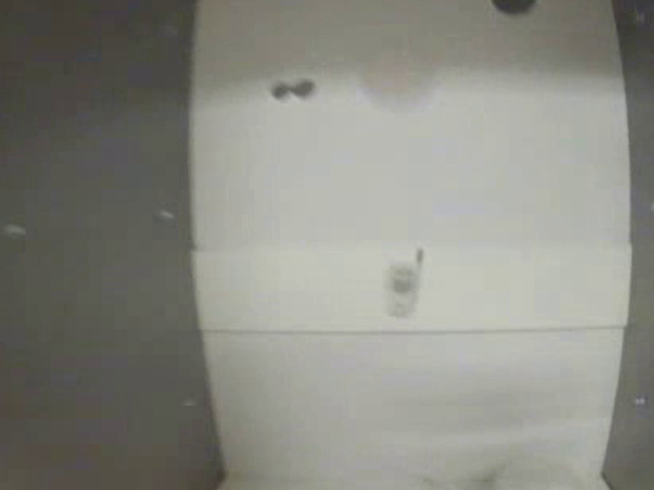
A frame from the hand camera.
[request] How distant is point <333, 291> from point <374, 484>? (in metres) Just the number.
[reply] 0.177
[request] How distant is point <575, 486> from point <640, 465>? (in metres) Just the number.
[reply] 0.065
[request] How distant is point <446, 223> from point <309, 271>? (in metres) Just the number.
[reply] 0.110
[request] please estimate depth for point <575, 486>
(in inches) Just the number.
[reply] 13.1
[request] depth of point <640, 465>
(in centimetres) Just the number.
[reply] 28.7
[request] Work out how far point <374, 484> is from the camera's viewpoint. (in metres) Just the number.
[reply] 0.365
